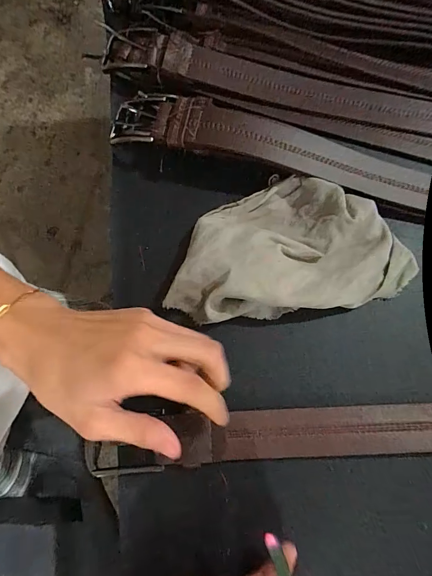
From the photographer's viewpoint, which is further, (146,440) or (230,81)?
(230,81)

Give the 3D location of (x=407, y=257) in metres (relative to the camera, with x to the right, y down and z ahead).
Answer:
(0.154, -0.024, 0.281)

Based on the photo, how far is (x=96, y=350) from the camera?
20.8 cm

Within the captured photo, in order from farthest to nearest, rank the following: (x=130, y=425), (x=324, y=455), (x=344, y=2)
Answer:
(x=344, y=2)
(x=324, y=455)
(x=130, y=425)

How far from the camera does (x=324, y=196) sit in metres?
0.280

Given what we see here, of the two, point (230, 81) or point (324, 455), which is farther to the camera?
point (230, 81)

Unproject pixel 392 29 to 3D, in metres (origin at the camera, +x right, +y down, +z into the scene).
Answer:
(0.160, -0.234, 0.316)

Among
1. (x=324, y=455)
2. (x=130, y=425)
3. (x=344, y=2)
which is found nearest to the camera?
(x=130, y=425)

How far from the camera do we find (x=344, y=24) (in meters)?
0.318

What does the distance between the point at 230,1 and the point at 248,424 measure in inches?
14.35

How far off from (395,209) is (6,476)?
1.453 feet

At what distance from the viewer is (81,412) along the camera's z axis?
212 millimetres

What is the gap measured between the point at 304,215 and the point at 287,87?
12.6cm

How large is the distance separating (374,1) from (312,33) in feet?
0.177

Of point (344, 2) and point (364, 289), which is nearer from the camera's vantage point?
point (364, 289)

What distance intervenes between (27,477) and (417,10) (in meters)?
0.576

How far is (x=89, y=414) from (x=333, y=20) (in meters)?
0.382

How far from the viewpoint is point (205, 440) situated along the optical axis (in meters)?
0.250

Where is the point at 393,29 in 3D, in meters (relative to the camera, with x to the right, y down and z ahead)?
(0.160, -0.234, 0.316)

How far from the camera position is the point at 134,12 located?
1.098ft

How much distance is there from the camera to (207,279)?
259 millimetres

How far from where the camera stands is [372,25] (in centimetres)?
31.6

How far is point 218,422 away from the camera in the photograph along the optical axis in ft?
0.741
